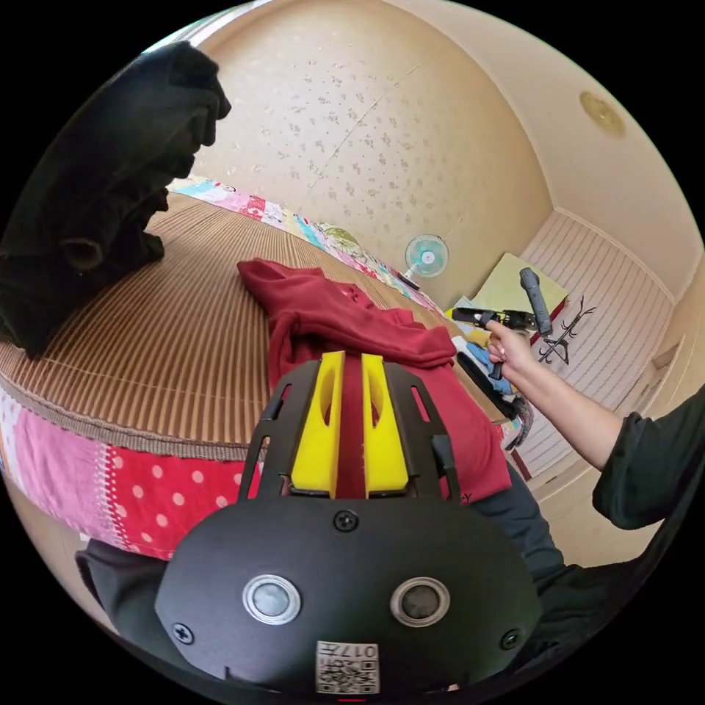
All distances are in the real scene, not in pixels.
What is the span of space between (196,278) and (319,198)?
6.169 ft

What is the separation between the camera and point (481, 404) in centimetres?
72.2

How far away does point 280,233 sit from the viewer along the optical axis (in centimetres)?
87.8

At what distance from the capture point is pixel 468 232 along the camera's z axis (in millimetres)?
2243

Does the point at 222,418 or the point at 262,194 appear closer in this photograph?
the point at 222,418

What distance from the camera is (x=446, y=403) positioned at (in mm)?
481

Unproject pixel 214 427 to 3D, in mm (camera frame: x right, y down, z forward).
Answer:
(-138, 67, 168)

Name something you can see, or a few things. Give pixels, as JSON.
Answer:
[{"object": "shirt", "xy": [353, 330]}, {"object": "spotted quilt", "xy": [154, 485]}]

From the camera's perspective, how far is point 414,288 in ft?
6.95

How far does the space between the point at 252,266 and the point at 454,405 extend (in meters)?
0.58

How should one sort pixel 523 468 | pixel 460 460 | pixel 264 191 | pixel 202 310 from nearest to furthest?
pixel 202 310
pixel 460 460
pixel 264 191
pixel 523 468

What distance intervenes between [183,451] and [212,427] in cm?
3.8

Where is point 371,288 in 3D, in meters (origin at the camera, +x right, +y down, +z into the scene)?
(0.085, -0.364, 1.039)

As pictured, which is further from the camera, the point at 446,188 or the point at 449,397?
the point at 446,188

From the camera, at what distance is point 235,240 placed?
0.54m

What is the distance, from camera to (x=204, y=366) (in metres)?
0.21

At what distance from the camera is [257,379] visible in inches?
9.59

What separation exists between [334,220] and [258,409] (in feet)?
7.05
